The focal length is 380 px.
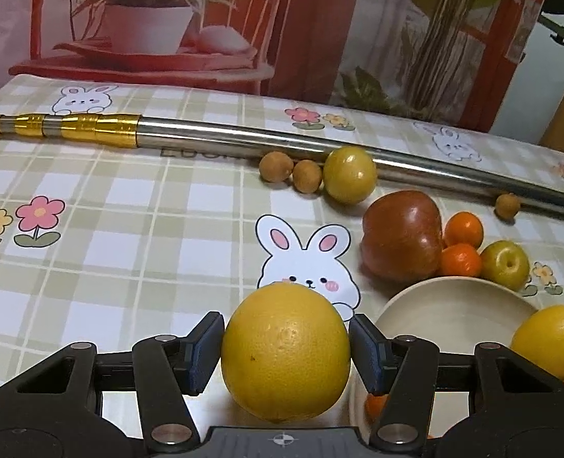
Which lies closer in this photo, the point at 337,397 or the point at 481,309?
the point at 337,397

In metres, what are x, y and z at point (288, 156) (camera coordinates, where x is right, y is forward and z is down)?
(0.006, 0.340, -0.065)

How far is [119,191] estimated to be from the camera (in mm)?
290

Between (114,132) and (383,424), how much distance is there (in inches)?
12.92

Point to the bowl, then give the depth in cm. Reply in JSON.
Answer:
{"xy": [451, 301], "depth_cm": 25.1}

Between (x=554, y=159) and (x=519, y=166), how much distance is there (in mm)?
150

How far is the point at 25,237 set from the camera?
9.30 inches

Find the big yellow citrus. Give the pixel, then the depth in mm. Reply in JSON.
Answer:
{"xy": [285, 352], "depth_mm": 124}

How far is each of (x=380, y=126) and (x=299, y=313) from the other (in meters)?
0.39

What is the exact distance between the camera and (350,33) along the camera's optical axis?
594 mm

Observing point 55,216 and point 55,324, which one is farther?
point 55,216

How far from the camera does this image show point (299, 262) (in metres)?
0.27

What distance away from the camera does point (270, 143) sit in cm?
33.6

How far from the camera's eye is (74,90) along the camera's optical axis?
408 mm

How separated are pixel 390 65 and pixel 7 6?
68.9cm

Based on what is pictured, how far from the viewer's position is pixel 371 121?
469 mm

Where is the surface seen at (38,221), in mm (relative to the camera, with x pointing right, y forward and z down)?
(-185, 250, -6)

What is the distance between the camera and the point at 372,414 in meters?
0.18

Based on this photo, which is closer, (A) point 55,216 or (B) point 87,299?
(B) point 87,299
